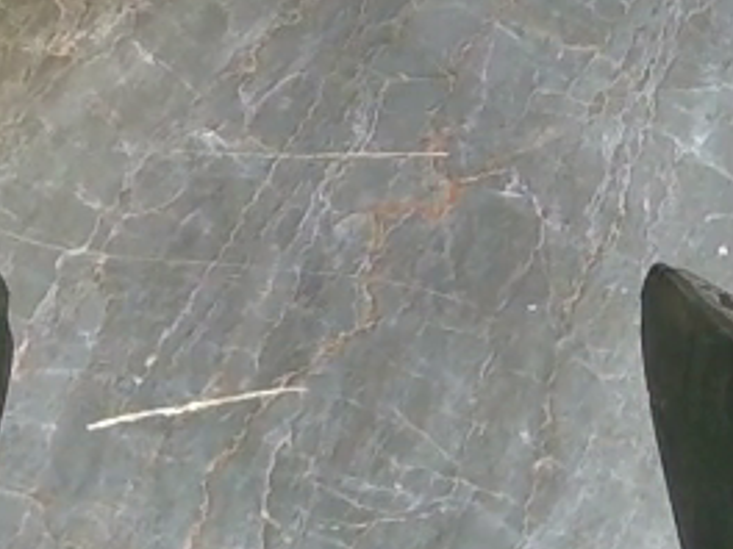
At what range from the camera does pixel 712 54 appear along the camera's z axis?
36.2cm

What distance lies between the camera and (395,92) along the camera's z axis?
1.200 ft

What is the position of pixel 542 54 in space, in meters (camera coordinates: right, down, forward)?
(0.060, -0.075, 0.365)

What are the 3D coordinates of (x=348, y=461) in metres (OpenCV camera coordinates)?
(-0.006, 0.056, 0.340)

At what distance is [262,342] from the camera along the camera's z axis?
0.350 m

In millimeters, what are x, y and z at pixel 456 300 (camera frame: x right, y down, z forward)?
(28, 8, 349)

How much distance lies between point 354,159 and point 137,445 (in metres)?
0.115

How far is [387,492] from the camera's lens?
1.108 ft

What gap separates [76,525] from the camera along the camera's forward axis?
0.341 metres

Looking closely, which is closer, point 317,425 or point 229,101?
point 317,425

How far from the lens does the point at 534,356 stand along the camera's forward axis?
0.344 meters

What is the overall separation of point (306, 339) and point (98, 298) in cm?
7.0

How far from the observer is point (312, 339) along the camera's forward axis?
349mm

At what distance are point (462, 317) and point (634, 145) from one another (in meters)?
0.081

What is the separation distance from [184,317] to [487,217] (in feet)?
0.337

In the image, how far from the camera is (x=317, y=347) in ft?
1.143

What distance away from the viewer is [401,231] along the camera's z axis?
0.355 meters

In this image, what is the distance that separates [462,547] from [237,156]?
14.3 cm

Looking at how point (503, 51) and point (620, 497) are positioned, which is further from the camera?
point (503, 51)

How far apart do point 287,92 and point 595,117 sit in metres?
0.104

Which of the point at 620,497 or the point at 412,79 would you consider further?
the point at 412,79
